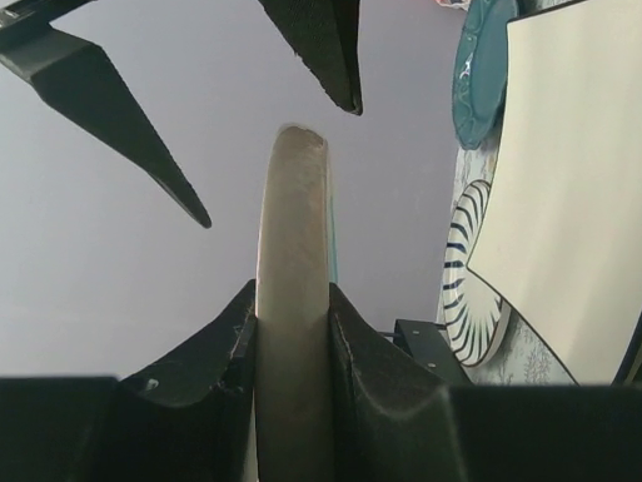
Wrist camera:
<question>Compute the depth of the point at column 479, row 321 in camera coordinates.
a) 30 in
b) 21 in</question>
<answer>b) 21 in</answer>
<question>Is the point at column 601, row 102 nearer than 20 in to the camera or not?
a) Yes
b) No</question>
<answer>a) Yes</answer>
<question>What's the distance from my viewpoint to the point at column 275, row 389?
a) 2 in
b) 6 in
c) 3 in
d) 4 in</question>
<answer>d) 4 in</answer>
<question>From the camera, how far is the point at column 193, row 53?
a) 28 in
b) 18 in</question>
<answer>a) 28 in</answer>
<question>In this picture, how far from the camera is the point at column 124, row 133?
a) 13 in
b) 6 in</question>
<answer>b) 6 in</answer>
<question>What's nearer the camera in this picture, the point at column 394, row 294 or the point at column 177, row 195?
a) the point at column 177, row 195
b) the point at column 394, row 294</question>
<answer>a) the point at column 177, row 195</answer>
